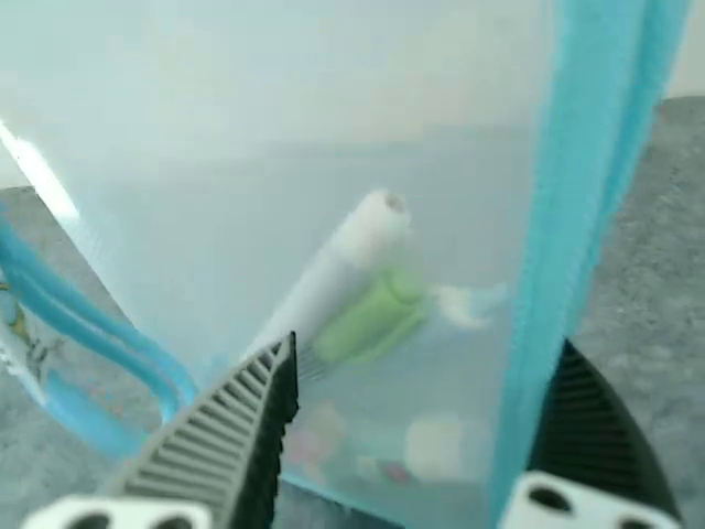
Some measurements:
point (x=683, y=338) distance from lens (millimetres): 236
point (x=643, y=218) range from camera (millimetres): 301
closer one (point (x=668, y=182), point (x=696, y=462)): point (x=696, y=462)
